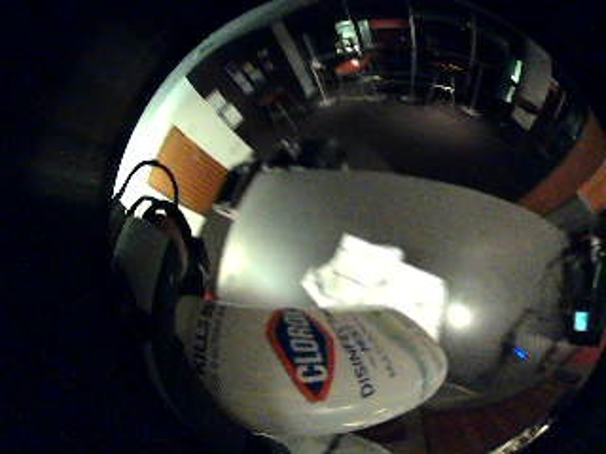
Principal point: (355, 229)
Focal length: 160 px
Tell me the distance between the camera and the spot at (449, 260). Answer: 0.349 metres
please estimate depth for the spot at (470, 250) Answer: 0.337 metres
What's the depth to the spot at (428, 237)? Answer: 0.382 metres
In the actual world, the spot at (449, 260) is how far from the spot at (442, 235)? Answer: 0.069 metres
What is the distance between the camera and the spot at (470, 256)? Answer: 0.333 metres
